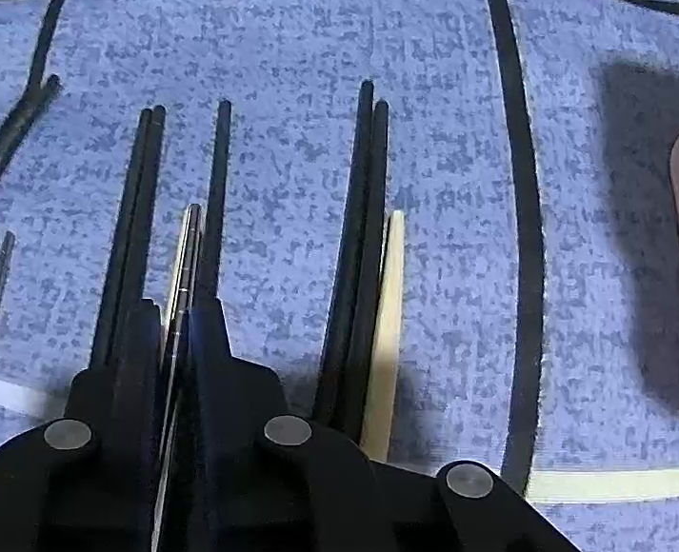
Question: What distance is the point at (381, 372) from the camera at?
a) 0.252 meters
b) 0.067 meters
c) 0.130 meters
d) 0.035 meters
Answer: c)

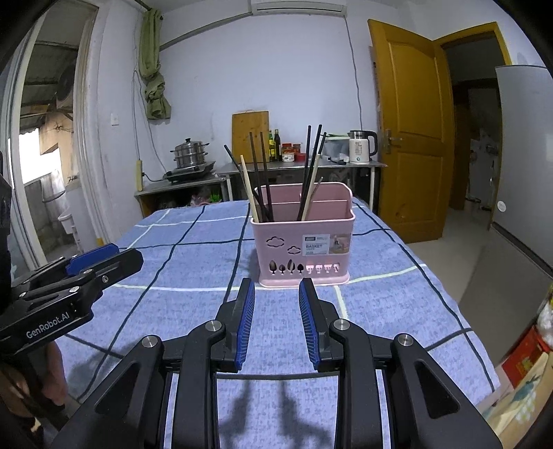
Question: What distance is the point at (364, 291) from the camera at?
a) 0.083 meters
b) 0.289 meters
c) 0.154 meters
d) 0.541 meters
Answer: b)

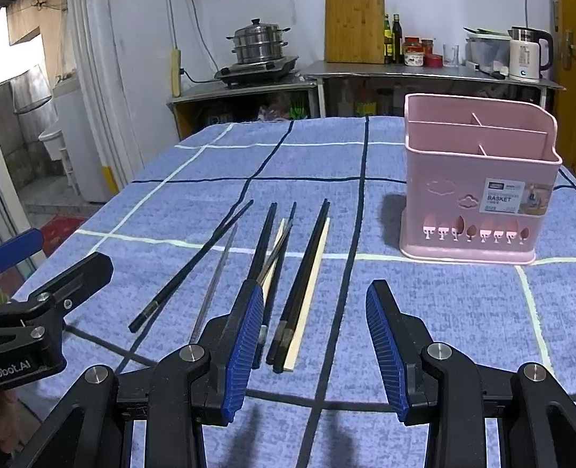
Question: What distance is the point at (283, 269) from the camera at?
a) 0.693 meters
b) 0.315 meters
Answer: b)

